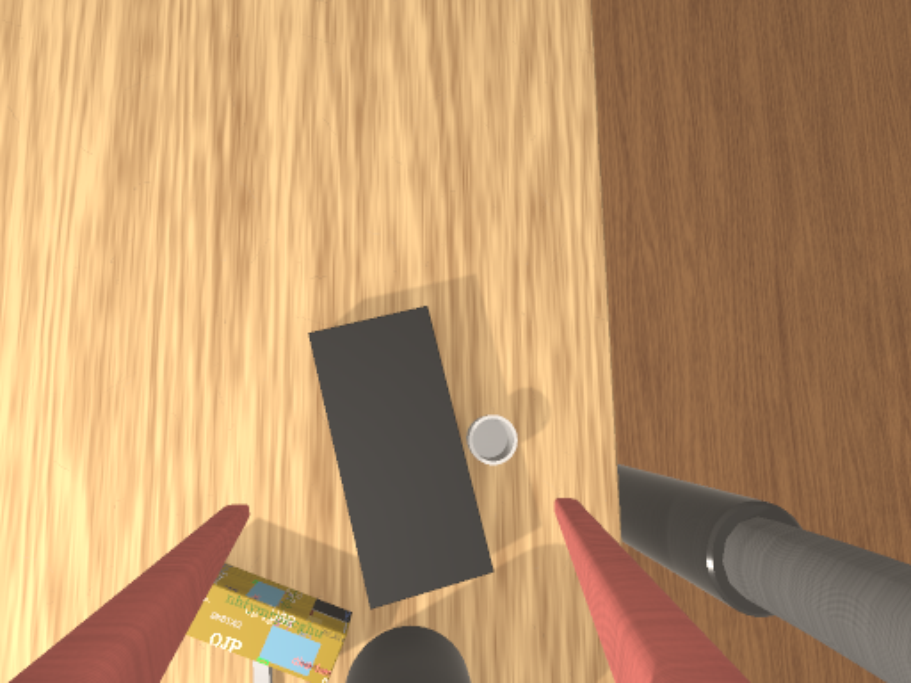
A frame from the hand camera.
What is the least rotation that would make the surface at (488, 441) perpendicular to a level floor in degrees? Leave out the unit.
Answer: 90
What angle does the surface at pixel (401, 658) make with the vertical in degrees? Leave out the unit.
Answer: 1
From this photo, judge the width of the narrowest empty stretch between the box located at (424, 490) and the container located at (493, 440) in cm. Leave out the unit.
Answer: 0.6
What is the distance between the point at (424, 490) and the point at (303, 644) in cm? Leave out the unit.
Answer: 13.0
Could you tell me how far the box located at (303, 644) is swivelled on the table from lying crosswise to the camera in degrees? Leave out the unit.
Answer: 22
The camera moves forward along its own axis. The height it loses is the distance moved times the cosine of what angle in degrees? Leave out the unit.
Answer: 9
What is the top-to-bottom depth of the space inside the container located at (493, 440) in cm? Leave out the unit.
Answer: 2.1
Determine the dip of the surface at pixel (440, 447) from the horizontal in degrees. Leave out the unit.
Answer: 0
